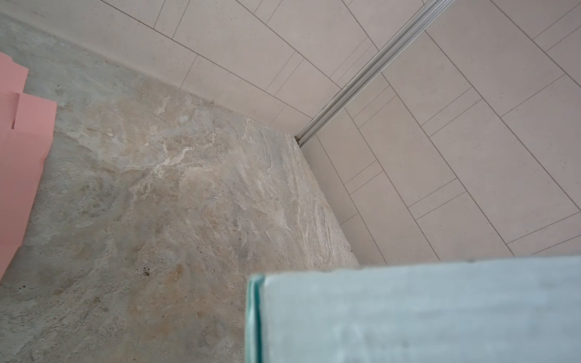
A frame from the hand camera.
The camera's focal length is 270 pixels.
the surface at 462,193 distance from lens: 27.7 in.
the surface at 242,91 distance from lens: 28.5 in.
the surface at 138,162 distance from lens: 15.6 in.
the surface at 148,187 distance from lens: 15.1 in.
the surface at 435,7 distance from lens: 31.3 in.
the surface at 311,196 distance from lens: 30.3 in.
